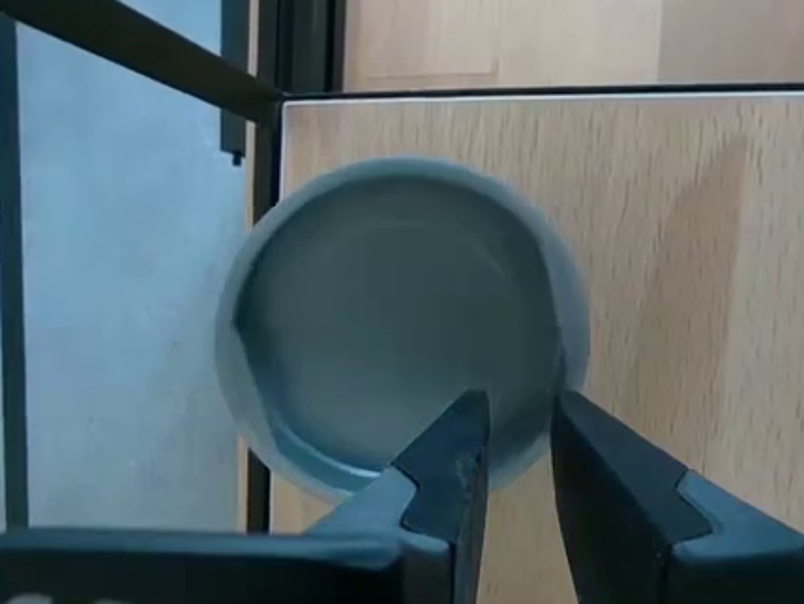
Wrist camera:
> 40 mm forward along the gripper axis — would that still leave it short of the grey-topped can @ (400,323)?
No
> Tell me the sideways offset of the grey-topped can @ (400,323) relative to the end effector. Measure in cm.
2.3 cm left
